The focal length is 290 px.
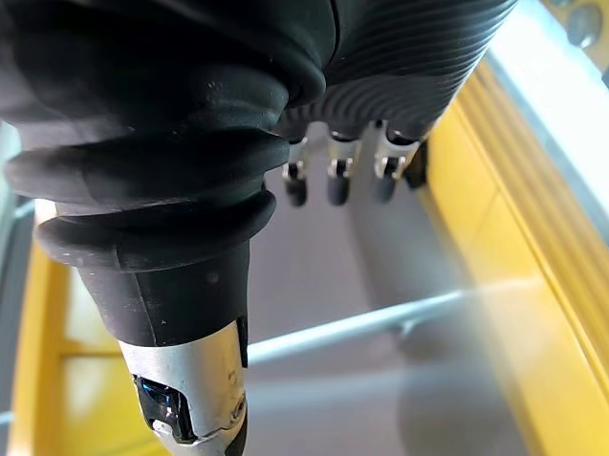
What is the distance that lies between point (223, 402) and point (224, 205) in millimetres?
67

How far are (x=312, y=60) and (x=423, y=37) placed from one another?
38 millimetres

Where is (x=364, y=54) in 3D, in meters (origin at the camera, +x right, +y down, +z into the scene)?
(0.017, -0.049, 0.083)

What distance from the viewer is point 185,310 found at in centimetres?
7.7

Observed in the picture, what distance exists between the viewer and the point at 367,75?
0.097m

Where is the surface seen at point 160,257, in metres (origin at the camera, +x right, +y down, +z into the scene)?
(-0.031, 0.006, 0.062)

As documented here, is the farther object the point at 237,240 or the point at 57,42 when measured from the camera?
the point at 237,240

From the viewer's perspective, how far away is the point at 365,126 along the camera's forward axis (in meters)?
0.145

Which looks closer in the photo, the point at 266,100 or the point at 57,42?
the point at 57,42

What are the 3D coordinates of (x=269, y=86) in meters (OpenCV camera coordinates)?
(-0.008, -0.031, 0.064)

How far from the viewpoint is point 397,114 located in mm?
126

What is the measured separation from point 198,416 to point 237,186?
0.243 feet

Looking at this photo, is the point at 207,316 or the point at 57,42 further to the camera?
the point at 207,316

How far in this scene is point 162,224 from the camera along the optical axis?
6.1cm

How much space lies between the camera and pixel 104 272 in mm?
68

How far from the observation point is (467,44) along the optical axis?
8.9cm

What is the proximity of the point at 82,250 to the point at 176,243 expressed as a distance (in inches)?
0.75

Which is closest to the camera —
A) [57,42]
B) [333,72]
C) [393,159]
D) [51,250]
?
[57,42]

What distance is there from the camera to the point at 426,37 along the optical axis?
0.082 meters

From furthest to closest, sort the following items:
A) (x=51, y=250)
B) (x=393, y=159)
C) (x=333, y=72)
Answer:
(x=393, y=159), (x=333, y=72), (x=51, y=250)

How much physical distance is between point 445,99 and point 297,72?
83mm

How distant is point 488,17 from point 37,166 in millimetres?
113

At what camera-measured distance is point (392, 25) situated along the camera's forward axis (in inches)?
2.90
